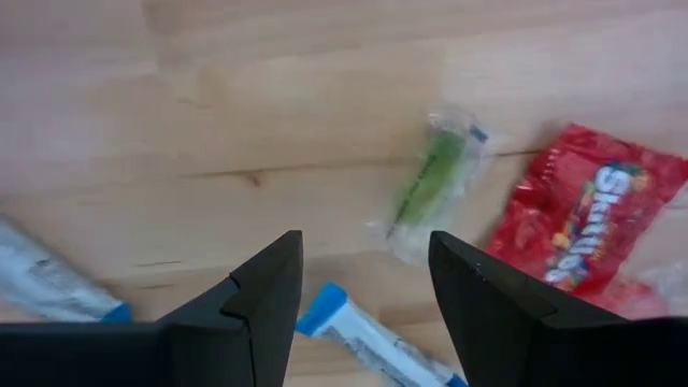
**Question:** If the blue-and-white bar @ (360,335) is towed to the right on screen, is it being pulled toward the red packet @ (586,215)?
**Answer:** Yes.

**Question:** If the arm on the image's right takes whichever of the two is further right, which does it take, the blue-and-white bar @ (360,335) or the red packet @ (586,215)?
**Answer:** The red packet.

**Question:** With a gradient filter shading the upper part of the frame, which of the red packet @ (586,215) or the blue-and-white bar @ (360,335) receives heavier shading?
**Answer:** The red packet.

